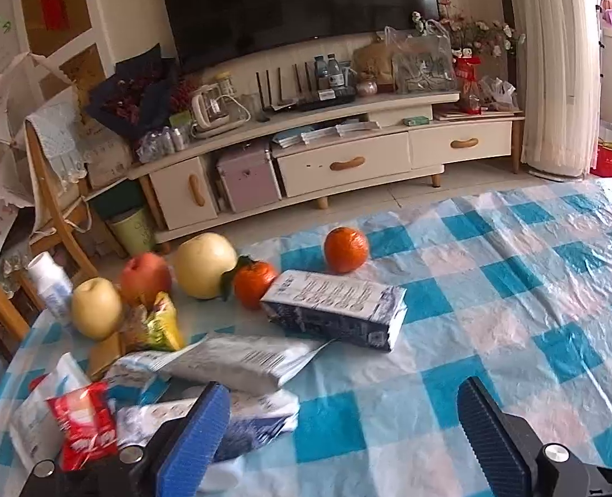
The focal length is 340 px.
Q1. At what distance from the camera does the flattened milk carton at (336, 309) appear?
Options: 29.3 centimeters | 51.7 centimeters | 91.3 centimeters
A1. 29.3 centimeters

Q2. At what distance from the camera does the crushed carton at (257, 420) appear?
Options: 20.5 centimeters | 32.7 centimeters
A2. 20.5 centimeters

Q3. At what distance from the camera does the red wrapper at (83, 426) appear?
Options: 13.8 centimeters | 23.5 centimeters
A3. 23.5 centimeters

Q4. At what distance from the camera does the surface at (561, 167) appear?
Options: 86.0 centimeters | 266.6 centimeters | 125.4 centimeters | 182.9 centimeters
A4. 125.4 centimeters

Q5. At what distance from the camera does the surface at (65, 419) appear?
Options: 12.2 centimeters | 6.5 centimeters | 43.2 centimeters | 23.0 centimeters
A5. 23.0 centimeters

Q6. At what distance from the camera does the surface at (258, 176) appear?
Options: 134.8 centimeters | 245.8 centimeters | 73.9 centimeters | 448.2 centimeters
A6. 134.8 centimeters

